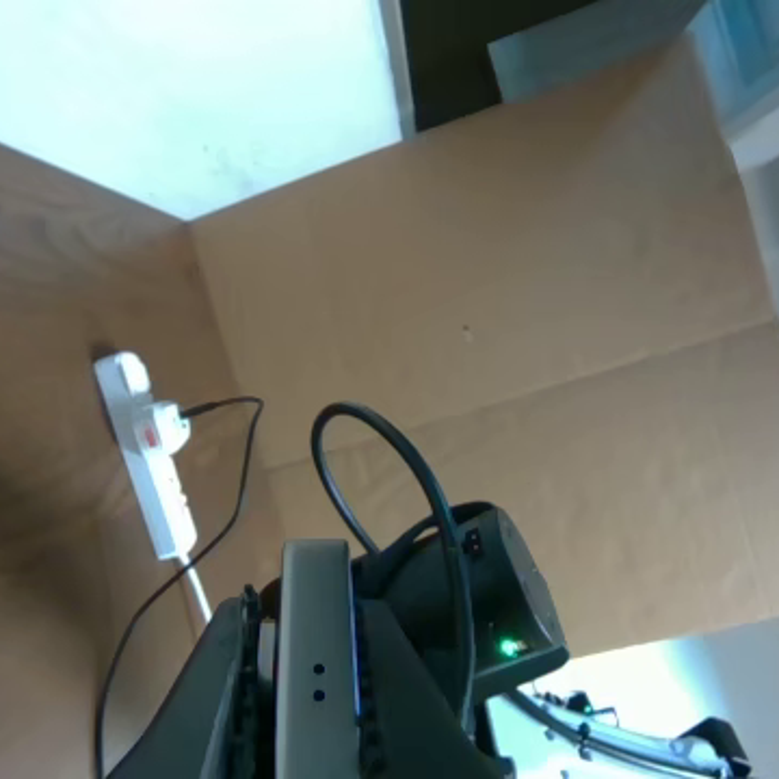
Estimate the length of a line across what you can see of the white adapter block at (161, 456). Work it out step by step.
Physical size ≈ 20.9 cm
Edges: (127, 354), (192, 547)
Size in pixels = √((192 − 127)² + (547 − 354)²) = 204 px
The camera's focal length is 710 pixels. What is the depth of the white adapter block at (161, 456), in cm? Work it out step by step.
Distance = focal length × physical size ÷ size in pixels = 710 × 20.9 ÷ 204 = 72.7 cm
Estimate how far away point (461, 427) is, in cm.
106.4
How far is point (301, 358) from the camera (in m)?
1.107
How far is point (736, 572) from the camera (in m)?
1.001
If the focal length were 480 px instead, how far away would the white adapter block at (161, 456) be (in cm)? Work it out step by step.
Distance = focal length × physical size ÷ size in pixels = 480 × 20.9 ÷ 204 = 49.2 cm
